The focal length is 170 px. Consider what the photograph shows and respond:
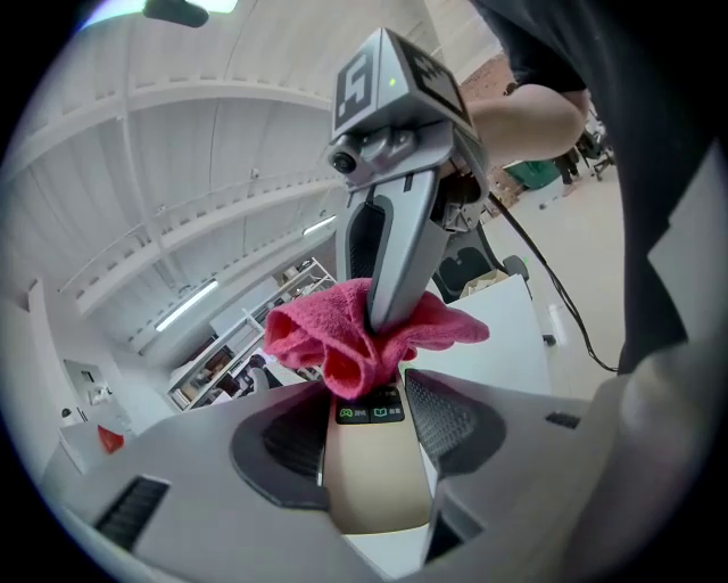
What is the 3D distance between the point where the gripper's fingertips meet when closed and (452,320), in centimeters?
6.6

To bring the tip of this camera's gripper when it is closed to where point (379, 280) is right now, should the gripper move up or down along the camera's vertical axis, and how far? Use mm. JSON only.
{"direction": "up", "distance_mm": 59}

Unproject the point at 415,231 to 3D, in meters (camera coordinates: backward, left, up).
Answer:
(-0.099, -0.030, 0.035)

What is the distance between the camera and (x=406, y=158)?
0.100 metres

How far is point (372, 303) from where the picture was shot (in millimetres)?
114

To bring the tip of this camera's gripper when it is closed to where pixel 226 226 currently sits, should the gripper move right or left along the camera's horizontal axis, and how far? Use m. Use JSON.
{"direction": "left", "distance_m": 2.044}

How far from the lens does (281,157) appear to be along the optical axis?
1.833 meters

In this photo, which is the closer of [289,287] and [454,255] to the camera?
[454,255]

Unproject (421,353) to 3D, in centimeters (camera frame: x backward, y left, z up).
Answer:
(-56.3, -19.2, -22.7)

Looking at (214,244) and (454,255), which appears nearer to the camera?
(454,255)

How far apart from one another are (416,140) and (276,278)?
517.3cm

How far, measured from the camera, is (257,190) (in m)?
2.005

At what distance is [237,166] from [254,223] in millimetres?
1204

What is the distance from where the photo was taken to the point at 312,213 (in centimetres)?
393.4

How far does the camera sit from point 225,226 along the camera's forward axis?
199.3cm

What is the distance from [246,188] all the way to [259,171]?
29.1cm

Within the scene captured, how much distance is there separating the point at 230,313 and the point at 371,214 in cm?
488.5

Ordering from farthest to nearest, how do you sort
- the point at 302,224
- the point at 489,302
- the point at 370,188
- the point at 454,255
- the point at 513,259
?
the point at 302,224
the point at 454,255
the point at 513,259
the point at 489,302
the point at 370,188

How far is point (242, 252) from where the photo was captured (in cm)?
288.8

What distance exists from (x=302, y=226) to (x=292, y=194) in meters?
1.679

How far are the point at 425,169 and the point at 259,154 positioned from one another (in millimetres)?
2463

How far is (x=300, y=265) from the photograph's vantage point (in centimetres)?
364.8

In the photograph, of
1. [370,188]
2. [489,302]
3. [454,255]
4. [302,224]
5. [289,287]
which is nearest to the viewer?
[370,188]

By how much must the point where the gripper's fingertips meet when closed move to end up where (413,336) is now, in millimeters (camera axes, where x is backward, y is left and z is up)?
(-9, -26, 19)

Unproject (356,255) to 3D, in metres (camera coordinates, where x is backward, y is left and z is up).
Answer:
(-0.142, 0.008, 0.028)

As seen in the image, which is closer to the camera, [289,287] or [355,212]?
[355,212]

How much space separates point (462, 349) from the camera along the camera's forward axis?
1.444 ft
